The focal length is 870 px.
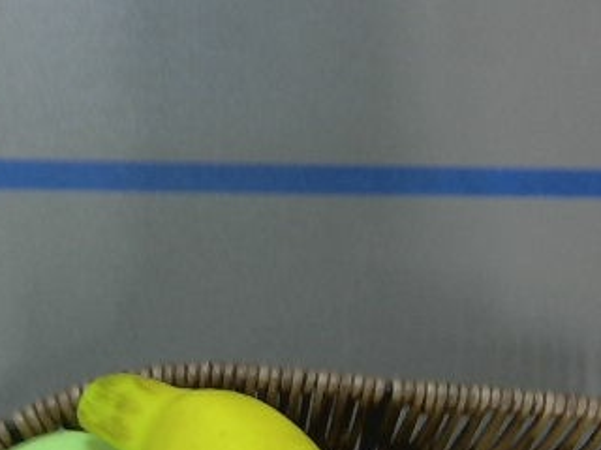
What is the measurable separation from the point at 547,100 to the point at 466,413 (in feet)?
0.44

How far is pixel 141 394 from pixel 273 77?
0.484 ft

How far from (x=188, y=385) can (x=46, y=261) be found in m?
0.08

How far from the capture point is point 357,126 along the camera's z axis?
305 mm

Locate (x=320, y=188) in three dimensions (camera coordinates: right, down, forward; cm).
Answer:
(0.6, -1.2, 29.8)

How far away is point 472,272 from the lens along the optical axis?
0.30m

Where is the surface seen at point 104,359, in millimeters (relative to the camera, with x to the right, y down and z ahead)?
(-63, 43, 273)

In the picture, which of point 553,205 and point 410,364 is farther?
point 553,205

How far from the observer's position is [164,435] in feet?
0.56

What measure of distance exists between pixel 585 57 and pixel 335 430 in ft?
0.56

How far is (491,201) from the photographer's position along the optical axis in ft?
1.01

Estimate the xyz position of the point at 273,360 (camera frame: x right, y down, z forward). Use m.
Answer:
(-0.009, 0.045, 0.282)

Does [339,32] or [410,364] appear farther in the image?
[339,32]

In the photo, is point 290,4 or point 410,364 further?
point 290,4

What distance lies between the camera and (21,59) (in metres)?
0.29

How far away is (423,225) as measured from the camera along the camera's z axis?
0.30 metres

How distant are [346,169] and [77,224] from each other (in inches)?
3.64

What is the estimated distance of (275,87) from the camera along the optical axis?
0.30 m

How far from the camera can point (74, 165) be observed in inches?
11.22

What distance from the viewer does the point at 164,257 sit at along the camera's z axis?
0.28 meters

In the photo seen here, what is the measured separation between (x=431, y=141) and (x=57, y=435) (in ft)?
0.55
